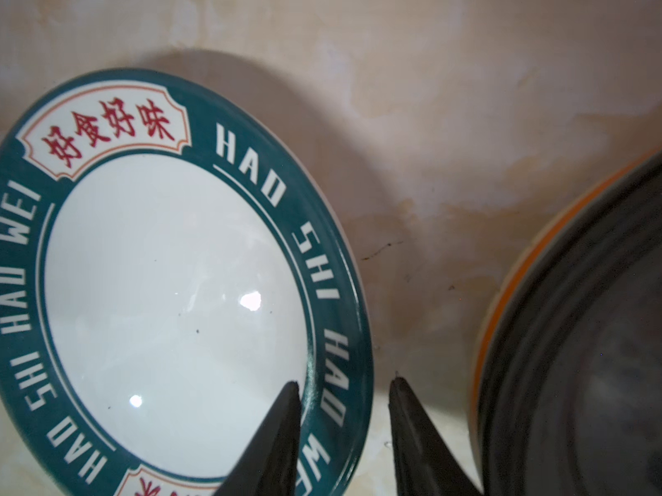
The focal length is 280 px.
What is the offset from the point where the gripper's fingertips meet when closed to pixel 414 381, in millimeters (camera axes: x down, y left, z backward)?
(2, -29, -13)

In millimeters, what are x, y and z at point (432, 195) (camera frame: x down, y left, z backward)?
(-17, -36, -96)

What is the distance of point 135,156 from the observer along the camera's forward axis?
0.111 meters

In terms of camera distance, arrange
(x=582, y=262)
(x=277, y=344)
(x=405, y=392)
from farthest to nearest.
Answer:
(x=277, y=344) → (x=405, y=392) → (x=582, y=262)

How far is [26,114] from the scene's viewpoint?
0.110 m

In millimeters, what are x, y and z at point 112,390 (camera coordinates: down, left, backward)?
(63, 104, -142)

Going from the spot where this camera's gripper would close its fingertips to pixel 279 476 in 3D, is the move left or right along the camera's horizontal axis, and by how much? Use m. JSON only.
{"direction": "left", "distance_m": 0.017}

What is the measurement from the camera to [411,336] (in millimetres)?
107

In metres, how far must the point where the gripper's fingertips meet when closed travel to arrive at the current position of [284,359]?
0.028

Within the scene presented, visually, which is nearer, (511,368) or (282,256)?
(511,368)

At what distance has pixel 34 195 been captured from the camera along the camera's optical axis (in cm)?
12.5

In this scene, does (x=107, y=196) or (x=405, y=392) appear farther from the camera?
(x=107, y=196)

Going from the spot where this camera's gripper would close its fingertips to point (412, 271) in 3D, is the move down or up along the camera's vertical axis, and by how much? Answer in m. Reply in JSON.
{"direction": "up", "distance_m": 0.039}

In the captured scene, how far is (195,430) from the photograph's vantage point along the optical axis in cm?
13.0

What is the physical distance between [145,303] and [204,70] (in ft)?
0.315

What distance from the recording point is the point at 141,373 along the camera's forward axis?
13.6 cm

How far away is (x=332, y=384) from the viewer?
3.83 inches

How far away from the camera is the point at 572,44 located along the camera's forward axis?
7.7 centimetres

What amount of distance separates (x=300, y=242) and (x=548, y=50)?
95mm

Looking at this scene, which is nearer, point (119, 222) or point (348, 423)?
point (348, 423)

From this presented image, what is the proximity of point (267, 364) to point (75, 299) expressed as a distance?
0.326 feet

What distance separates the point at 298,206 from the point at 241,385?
0.078 m

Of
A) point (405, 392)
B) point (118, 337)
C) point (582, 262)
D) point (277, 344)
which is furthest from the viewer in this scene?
point (118, 337)

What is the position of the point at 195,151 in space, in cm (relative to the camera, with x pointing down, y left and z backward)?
(-3.2, 4.8, -10.1)

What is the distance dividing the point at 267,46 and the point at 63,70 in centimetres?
10.4

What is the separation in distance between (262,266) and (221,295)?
0.023 meters

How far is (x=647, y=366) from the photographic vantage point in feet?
0.212
